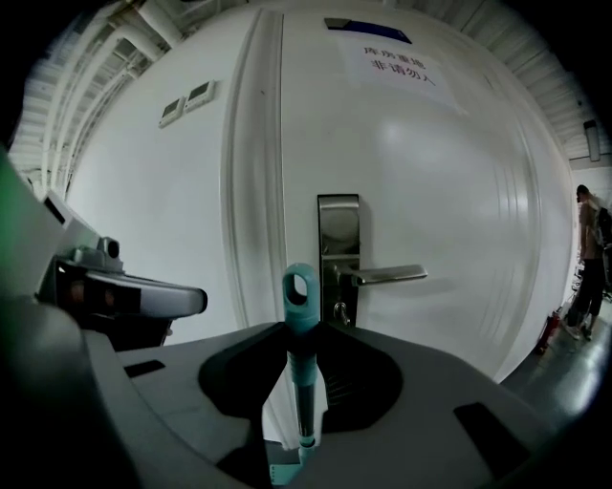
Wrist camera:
### Is distance camera to the spot at (327, 218) smaller than 100 mm?
no

### Tell me how far into the scene the spot at (391, 180) sits, measured from the camera.
approximately 231 mm

### Depth reading at the spot at (213, 237)?
approximately 262 mm

### What is the distance between the spot at (189, 243) and the spot at (238, 274), measured point to point?
approximately 143 mm

### Estimate depth: the spot at (430, 258).
approximately 237 mm

### Compute the norm of the vector from the spot at (213, 237) to the spot at (430, 258).
approximately 438 mm

### Find the real distance, not the image one, between the spot at (191, 181) and the spot at (327, 218).
approximately 304 mm

### distance camera the spot at (189, 243)
approximately 271 mm

